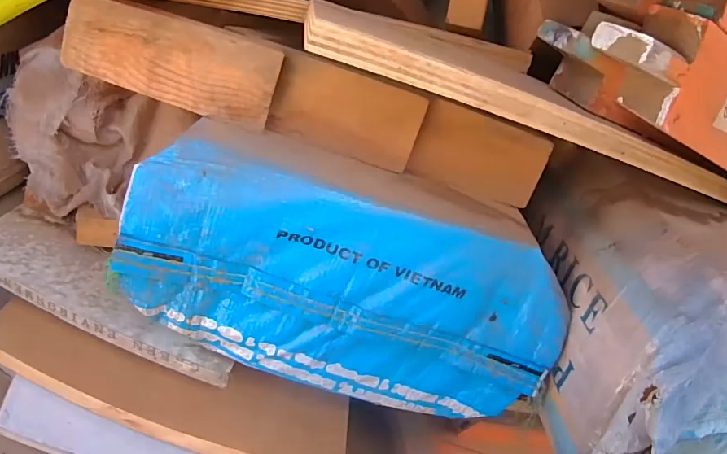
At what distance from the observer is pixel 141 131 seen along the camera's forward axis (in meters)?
0.474

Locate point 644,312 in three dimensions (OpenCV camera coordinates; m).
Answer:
(0.181, 0.062, 0.288)

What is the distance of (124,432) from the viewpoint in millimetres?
402

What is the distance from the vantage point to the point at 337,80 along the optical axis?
1.148ft

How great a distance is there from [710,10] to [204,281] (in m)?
0.380

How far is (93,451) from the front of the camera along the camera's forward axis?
375 mm

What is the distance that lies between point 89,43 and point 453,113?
29.0 centimetres

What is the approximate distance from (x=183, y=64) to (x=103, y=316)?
23.4 cm

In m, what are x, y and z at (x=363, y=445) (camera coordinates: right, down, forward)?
(-0.003, 0.256, 0.546)

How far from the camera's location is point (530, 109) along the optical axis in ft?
0.907

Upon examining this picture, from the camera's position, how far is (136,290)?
328 mm

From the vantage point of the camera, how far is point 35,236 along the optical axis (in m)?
0.447

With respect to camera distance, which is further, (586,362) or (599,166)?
(599,166)

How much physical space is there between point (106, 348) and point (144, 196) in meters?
0.193

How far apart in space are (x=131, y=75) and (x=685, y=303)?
419 mm

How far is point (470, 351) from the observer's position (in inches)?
14.69

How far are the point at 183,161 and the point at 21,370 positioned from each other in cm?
30.5

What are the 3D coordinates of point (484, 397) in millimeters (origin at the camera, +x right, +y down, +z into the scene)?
(98, 146, 396)

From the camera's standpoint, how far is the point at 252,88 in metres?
0.338
